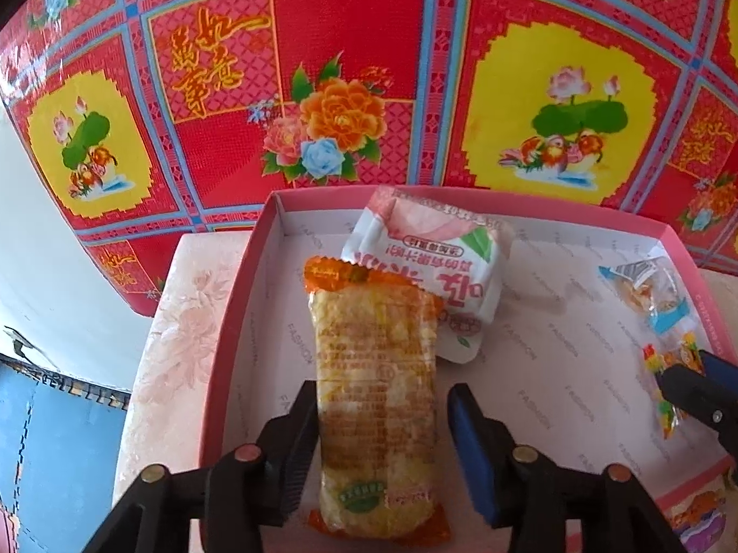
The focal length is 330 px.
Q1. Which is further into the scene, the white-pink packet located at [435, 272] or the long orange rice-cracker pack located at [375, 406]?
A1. The white-pink packet

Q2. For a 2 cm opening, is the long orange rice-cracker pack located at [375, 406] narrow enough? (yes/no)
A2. No

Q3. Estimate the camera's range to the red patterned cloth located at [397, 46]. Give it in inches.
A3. 4.4 in

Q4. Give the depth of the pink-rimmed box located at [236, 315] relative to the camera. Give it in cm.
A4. 12.7 cm

